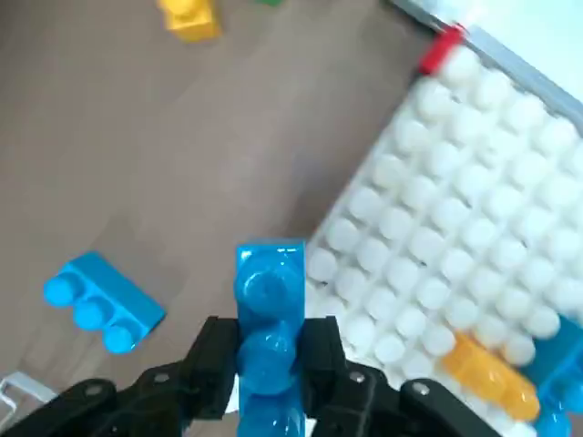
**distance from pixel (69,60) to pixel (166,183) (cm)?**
13.5 cm

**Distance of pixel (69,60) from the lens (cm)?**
30.9 cm

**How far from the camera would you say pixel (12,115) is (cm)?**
32.0 cm

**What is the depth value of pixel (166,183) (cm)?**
32.7 cm

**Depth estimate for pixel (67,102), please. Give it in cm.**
31.6 cm

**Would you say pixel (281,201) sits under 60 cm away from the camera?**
yep

